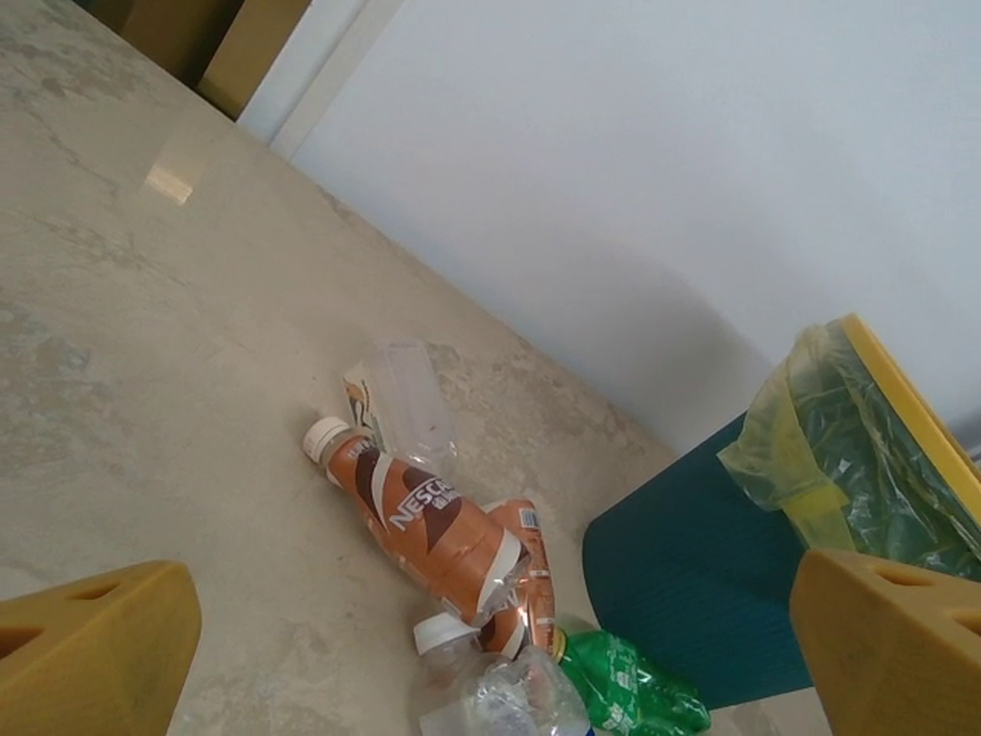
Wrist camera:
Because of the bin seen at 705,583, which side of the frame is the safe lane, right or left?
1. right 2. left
2.
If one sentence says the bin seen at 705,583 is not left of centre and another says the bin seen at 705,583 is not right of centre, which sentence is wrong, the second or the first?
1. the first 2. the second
2.
